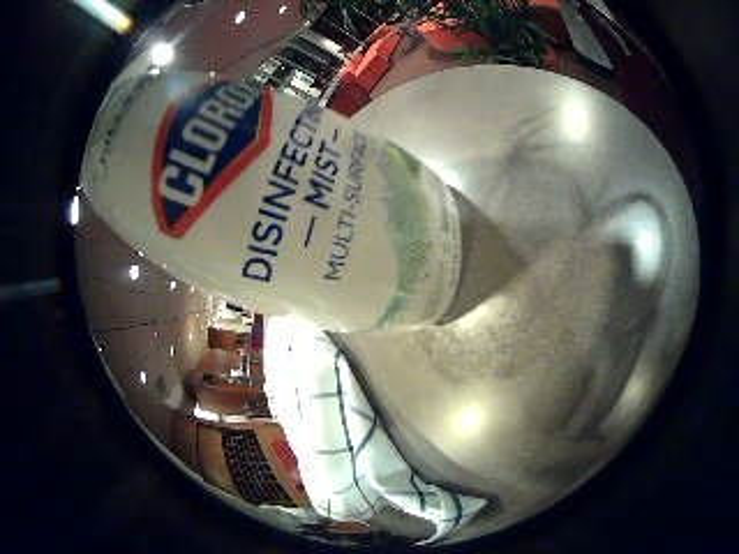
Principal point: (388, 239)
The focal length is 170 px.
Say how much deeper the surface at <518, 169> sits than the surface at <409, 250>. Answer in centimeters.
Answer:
2.2 centimetres
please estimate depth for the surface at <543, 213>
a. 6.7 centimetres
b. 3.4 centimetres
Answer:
a.
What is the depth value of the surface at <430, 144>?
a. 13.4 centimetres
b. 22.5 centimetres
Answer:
a.
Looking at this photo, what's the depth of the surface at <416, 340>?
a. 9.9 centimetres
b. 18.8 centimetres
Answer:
a.
